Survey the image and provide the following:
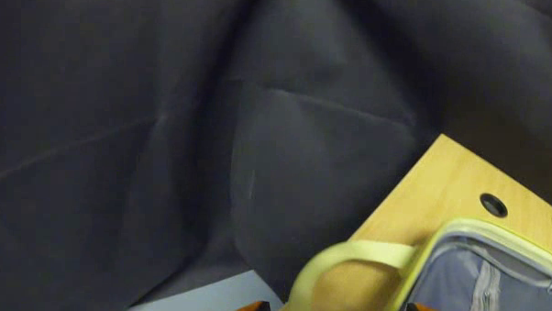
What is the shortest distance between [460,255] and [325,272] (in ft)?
0.474

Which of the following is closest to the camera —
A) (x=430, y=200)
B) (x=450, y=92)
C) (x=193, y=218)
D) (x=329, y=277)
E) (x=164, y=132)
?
(x=329, y=277)

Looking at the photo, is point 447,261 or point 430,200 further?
point 430,200

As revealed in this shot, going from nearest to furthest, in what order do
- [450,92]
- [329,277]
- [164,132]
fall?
[329,277], [450,92], [164,132]

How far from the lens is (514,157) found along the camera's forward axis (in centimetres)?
39.7

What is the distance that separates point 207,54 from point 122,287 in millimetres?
707

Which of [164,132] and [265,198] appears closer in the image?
[164,132]

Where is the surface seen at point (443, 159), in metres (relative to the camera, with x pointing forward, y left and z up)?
(0.437, -0.280, -0.002)

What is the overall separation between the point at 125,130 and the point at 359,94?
1.523 feet

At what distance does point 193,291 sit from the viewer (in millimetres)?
862

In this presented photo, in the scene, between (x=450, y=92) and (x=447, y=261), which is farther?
(x=450, y=92)

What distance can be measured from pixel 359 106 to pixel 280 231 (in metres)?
0.425

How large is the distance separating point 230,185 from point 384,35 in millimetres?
540

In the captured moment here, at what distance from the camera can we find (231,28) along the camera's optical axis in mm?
522

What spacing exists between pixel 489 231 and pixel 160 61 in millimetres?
579

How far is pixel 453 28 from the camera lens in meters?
0.372

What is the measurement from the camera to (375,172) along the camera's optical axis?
60.7 centimetres

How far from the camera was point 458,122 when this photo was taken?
1.496 feet

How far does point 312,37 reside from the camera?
53.5 centimetres

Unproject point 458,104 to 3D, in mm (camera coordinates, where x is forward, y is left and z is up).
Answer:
(437, -314, 112)

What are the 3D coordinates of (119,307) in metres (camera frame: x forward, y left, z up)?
(0.707, 0.526, -0.499)

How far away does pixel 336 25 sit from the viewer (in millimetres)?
506

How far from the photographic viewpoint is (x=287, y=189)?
2.316 ft
